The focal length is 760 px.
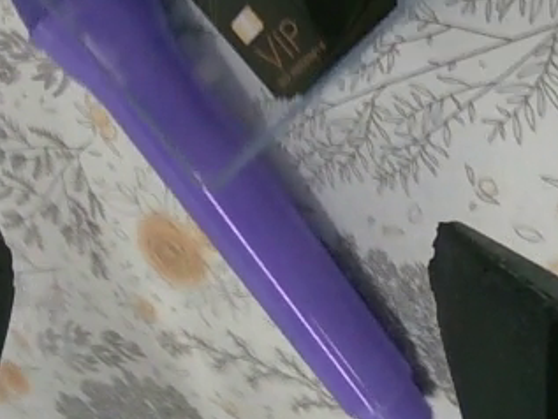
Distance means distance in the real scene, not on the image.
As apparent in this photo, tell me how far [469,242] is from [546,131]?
0.109m

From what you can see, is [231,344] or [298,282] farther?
[231,344]

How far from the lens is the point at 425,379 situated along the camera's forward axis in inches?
12.18

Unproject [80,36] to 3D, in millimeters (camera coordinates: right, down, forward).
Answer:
(-67, -59, 250)

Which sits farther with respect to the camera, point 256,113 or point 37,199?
point 37,199

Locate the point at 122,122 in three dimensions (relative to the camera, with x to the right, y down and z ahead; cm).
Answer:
(-5.6, -3.1, 26.9)

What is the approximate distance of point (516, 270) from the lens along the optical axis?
11.8 cm

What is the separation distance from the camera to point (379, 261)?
29.0 centimetres

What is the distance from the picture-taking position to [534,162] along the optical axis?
236 millimetres

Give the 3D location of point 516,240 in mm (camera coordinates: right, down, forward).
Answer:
(76, 9, 253)

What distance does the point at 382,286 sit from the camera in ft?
0.971

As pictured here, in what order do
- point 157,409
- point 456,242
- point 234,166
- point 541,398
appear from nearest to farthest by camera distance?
1. point 541,398
2. point 456,242
3. point 234,166
4. point 157,409

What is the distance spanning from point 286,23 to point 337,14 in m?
0.019

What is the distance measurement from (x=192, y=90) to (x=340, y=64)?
5.7cm

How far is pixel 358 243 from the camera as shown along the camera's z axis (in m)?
0.291

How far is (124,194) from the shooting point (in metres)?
0.355

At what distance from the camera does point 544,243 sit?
249mm

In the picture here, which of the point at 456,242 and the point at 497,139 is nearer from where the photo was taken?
the point at 456,242

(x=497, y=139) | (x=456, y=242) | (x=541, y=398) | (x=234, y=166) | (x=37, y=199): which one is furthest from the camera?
(x=37, y=199)

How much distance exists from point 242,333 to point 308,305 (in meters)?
0.086

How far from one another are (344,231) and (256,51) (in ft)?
0.260

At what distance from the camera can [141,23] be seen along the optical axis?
25.7cm

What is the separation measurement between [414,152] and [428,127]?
0.037 feet
